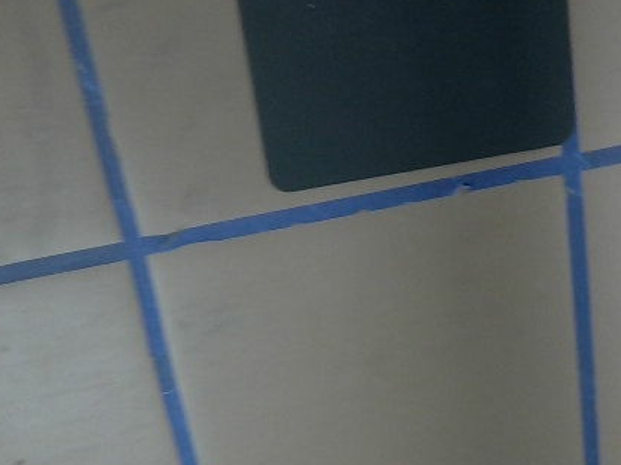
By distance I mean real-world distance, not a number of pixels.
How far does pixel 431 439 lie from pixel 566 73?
0.722ft

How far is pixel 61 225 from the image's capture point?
0.37 metres

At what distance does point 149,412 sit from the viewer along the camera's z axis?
0.39 meters

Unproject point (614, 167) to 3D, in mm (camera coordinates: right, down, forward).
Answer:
(165, -36, 371)

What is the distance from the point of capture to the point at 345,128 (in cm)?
36.1

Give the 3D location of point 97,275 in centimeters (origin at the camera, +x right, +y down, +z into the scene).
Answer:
(-11.4, 2.3, 37.5)

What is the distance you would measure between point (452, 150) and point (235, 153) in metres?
0.11

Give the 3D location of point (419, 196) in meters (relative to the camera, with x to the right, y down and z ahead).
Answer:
(0.059, -0.019, 0.371)

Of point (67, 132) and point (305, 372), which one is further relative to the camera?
point (305, 372)

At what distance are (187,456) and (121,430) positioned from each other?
0.135 ft

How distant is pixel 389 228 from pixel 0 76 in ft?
0.69

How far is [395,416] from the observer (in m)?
0.40

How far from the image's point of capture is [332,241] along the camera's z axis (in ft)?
1.23

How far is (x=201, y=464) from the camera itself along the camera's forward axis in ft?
1.32

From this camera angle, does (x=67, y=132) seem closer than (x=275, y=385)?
Yes

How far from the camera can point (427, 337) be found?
0.39 meters

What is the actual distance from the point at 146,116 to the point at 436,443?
0.25 m

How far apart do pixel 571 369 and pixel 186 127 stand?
258mm

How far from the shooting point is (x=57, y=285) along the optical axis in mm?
376

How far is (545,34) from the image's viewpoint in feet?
1.16

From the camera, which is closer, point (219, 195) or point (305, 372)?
point (219, 195)
